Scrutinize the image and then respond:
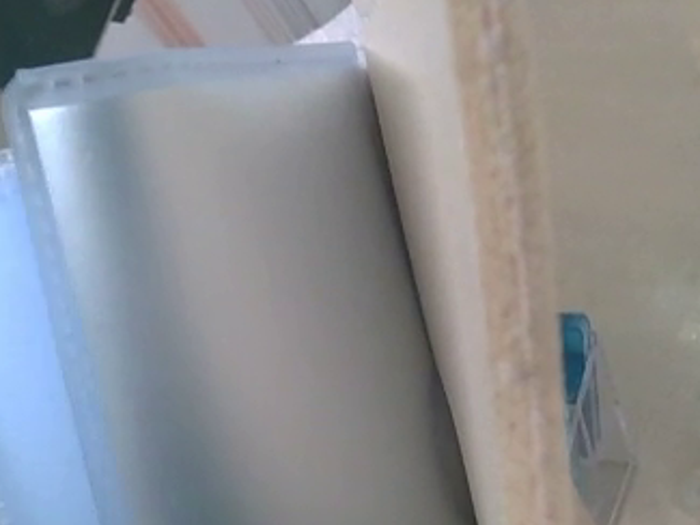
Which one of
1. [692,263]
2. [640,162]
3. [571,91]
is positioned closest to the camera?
[692,263]

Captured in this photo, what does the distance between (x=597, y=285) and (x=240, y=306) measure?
1.319ft

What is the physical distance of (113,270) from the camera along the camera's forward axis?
3.34 inches

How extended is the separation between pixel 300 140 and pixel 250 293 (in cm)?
1.6

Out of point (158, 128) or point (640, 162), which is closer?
point (158, 128)

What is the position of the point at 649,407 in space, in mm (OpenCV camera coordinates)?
(135, 66, 393)

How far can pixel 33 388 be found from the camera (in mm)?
104

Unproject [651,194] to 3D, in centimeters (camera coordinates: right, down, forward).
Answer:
(16.4, -3.6, 48.9)

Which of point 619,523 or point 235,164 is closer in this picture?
point 235,164

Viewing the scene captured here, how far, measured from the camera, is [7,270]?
10.5cm

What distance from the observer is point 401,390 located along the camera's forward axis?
0.305ft

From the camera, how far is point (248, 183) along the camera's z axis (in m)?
0.087

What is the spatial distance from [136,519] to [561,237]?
1.441 feet

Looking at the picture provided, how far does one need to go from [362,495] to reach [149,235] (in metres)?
0.036

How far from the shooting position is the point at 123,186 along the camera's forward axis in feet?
0.275

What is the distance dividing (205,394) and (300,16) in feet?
2.583

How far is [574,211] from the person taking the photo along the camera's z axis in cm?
51.1

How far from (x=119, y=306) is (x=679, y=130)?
483 mm

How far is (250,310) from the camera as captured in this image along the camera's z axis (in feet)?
0.283

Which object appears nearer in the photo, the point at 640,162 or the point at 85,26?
the point at 85,26

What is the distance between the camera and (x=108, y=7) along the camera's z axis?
151 mm

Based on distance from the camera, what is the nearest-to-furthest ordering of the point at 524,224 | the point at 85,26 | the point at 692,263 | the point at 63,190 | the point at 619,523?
the point at 524,224, the point at 63,190, the point at 85,26, the point at 619,523, the point at 692,263

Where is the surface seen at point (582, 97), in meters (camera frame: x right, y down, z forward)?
(0.150, -0.106, 0.585)
